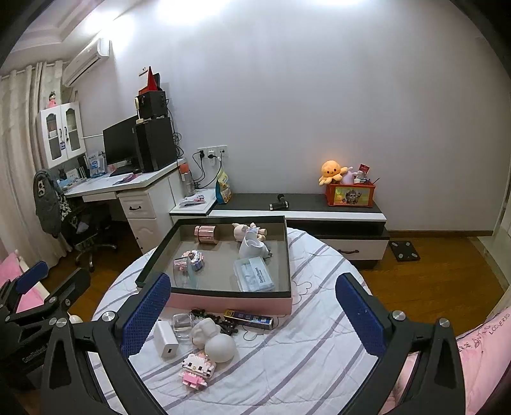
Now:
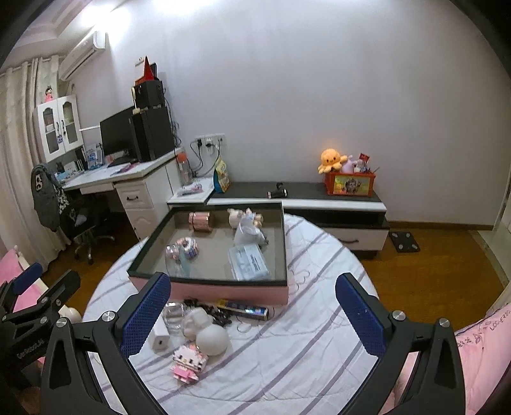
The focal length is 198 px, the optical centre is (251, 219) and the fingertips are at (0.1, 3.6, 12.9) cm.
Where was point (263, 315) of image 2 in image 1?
[268, 324]
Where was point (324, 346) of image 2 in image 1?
[326, 353]
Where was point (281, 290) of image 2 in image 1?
[285, 300]
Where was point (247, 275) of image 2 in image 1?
[253, 287]
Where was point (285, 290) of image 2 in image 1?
[288, 300]
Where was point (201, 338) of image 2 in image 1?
[209, 346]
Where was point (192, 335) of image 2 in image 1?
[201, 343]
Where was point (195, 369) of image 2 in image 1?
[204, 376]
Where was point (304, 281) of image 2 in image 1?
[307, 292]
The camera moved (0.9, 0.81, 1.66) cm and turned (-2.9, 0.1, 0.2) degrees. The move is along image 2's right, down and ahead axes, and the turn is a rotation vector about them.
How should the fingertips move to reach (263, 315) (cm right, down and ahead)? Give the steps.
Match in image 1: (268, 324)
Lens distortion: too large to triangulate
Depth by eye ≈ 26.1 cm
Right of the camera ≈ 1.7 cm
Down from the camera ≈ 13.9 cm
From the fingertips = (right, down, depth) - fingertips = (1.7, 13.9, 26.1) - (0.1, 3.6, 12.9) = (1.6, 10.3, 13.2) cm
Would closing now pinch that exact spot? no
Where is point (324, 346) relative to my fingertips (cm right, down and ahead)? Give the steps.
Match in image 1: (326, 353)
Lens distortion: too large to triangulate
Depth by eye ≈ 21.6 cm
Right of the camera ≈ 10.0 cm
Down from the camera ≈ 17.6 cm
From the fingertips = (right, down, depth) - fingertips = (10.0, 17.6, 21.6) - (0.1, 3.6, 12.9) = (9.9, 14.0, 8.7) cm
Would closing now pinch that exact spot? no
